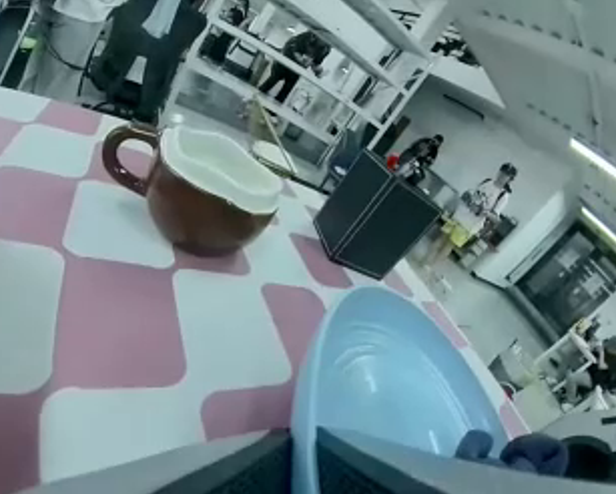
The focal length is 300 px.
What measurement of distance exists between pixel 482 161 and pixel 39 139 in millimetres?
5857

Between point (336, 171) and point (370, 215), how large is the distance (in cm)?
256.6

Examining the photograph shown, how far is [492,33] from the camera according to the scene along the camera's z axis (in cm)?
280.3

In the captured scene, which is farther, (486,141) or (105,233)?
(486,141)

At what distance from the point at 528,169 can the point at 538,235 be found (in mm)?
1144

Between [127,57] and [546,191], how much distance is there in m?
5.614

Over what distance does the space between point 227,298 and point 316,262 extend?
0.136 meters

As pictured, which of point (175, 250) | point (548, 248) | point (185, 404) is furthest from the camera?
point (548, 248)

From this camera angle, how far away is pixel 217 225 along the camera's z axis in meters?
0.199

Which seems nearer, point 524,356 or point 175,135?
point 175,135

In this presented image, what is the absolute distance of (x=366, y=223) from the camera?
0.322 metres

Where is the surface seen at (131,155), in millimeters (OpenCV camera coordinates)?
(-177, -96, 278)

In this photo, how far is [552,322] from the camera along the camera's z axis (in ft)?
14.565

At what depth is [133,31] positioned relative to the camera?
4.280 feet

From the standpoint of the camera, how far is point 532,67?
9.290ft

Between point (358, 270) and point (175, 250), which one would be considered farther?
point (358, 270)

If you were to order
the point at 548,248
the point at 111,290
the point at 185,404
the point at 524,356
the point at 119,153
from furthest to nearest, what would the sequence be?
1. the point at 548,248
2. the point at 524,356
3. the point at 119,153
4. the point at 111,290
5. the point at 185,404

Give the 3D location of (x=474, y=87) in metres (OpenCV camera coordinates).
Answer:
(2.691, -2.643, 4.386)

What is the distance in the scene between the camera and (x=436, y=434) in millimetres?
184

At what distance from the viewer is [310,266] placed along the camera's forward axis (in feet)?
1.014

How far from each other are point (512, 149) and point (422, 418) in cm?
584.9

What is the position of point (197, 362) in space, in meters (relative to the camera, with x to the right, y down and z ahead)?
(-0.060, 0.062, 0.151)

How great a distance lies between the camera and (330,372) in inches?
6.12
